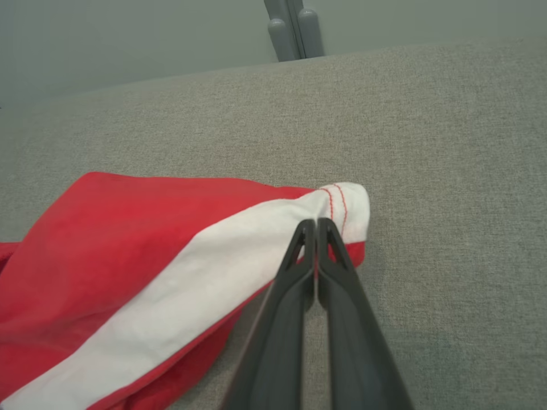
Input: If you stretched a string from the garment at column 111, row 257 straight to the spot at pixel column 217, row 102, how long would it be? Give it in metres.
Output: Straight line: 0.213 m.
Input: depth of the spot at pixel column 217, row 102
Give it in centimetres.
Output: The camera is 30.2 cm from the spot at pixel column 217, row 102.
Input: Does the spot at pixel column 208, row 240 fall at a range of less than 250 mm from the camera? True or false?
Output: True
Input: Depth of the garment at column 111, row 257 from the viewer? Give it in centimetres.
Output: Close to 13.5 cm.
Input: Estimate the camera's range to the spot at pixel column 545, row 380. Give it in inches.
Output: It's about 5.2 in away.
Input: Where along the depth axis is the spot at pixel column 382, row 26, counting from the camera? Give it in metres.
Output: 0.516 m or so.
